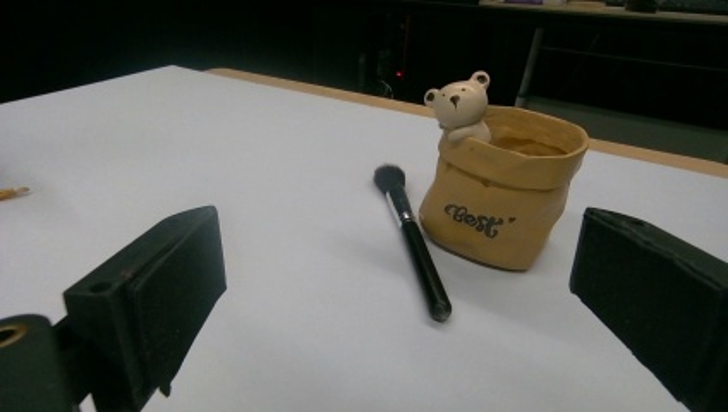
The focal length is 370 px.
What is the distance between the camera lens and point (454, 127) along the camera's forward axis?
197mm

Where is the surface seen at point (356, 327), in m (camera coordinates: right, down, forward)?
(-0.003, 0.062, 0.190)

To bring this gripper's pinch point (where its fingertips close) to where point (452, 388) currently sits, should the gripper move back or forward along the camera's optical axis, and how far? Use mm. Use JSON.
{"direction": "forward", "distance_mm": 50}

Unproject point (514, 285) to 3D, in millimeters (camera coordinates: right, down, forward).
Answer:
(87, 46, 214)

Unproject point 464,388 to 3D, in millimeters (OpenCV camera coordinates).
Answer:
(44, 80, 162)

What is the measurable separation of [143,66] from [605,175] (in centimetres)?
143.1

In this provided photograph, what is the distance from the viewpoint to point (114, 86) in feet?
1.745

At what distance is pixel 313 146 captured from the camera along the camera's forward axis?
14.82 inches

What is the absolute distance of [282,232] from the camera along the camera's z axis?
25.6cm

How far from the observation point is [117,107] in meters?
0.465

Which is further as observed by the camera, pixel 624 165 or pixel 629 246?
pixel 624 165

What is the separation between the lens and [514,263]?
0.216 m

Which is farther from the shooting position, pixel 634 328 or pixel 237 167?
pixel 237 167

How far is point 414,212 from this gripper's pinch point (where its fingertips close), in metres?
0.168

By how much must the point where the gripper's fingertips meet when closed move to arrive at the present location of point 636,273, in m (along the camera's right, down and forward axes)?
(0.045, 0.007, -0.039)

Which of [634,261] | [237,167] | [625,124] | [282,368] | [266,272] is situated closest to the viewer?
[634,261]

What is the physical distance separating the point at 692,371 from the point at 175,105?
1.737 feet

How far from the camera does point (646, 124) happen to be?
4.607ft

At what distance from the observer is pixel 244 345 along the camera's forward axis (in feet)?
0.590

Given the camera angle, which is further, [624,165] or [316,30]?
[316,30]

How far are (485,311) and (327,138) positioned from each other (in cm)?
25.5

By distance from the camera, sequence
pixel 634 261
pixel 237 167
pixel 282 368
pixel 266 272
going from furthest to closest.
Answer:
pixel 237 167 → pixel 266 272 → pixel 282 368 → pixel 634 261

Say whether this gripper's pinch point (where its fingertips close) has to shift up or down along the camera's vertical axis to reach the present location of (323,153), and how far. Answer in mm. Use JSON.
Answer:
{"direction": "up", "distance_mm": 57}

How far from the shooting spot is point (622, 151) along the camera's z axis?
1.360 ft

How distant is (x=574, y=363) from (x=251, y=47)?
5.559ft

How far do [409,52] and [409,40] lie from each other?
0.061 m
